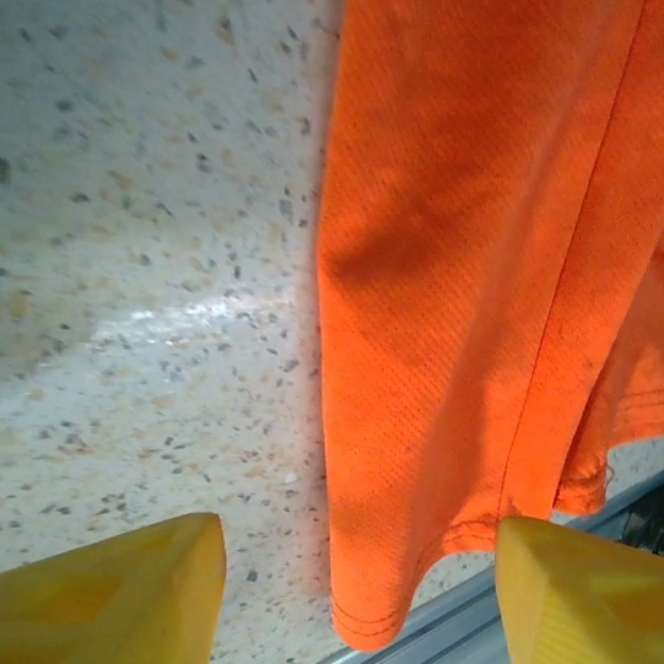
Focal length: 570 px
Question: Give the depth of the orange cloth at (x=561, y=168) relative to the camera. Round it. Don't use digits.
Answer: fifteen centimetres

Question: how much do we translate the arm in the plane perpendicular to the gripper's axis to target the orange cloth
Round it. Don't use digits.
Answer: five centimetres to the right, five centimetres up

